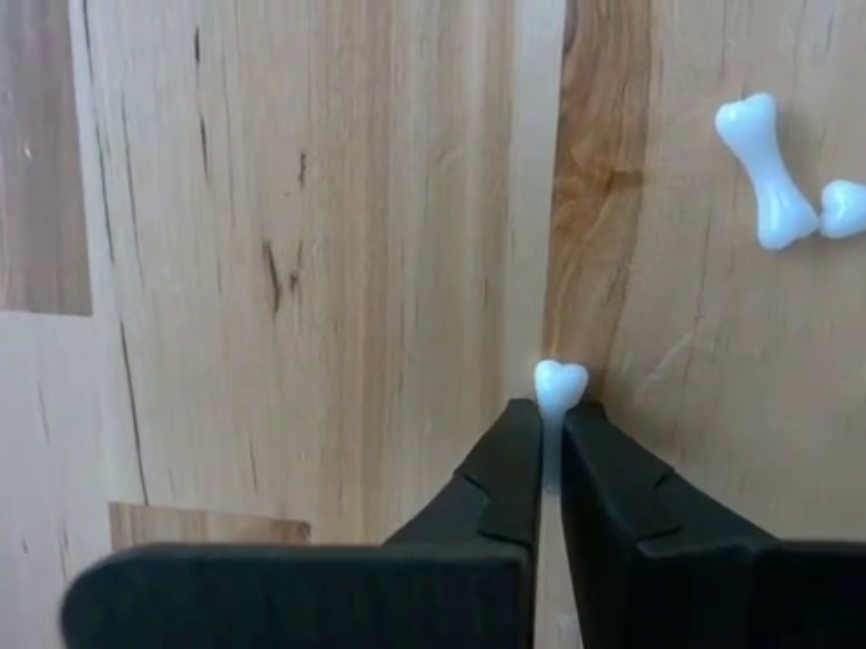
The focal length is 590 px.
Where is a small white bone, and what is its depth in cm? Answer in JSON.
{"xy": [747, 118], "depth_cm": 9.1}
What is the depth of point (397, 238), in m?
0.10
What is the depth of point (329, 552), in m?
0.04
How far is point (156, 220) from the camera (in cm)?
10.4
